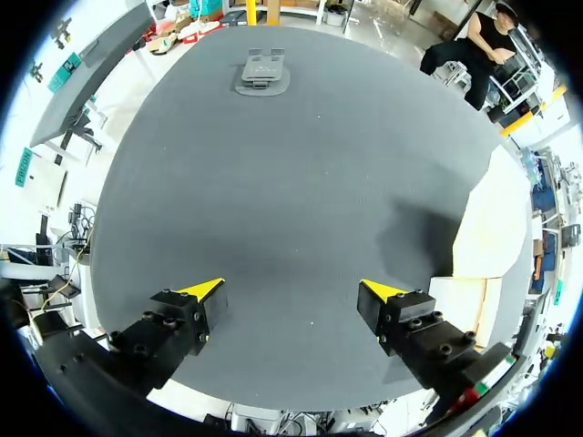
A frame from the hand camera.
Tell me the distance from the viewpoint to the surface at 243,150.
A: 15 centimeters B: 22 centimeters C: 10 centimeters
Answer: B: 22 centimeters
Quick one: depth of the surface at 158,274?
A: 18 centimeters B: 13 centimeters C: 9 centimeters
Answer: A: 18 centimeters
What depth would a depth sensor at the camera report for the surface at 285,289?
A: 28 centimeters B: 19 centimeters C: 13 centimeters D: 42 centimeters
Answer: B: 19 centimeters
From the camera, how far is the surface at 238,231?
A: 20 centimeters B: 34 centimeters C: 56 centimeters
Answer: A: 20 centimeters
